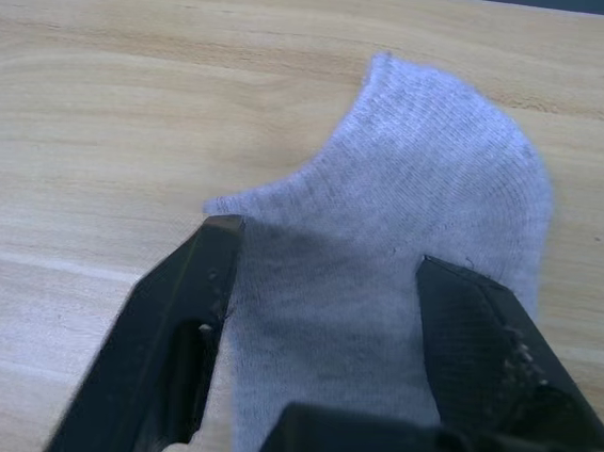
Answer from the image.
farther from camera: the spot at pixel (194,320) than the spot at pixel (79,251)?
A: Yes
B: No
B
What's the distance from my viewpoint to the spot at pixel (321,255)?
A: 0.284 meters
B: 0.105 meters
C: 0.173 meters
B
Estimate how far the spot at pixel (79,251) lies from the spot at pixel (11,242) in the physical scene.
A: 0.144 meters
B: 0.076 meters
C: 0.021 meters
D: 0.040 meters
C
What is the depth value of the spot at pixel (388,21)?
A: 0.119 meters
B: 0.070 meters
A
camera to the spot at pixel (11,242) distance pls
A: 0.027 meters
B: 0.119 meters
C: 0.057 meters
D: 0.013 meters
B
What's the spatial distance between the spot at pixel (321,255) and the spot at pixel (194,320)?
A: 0.097 meters
B: 0.047 meters
B
Depth to the spot at pixel (603,54), please.
A: 0.070 meters
B: 0.117 meters
B
Judge whether the spot at pixel (92,85) lies more than 0.07 meters away from the camera.
A: No
B: Yes
B
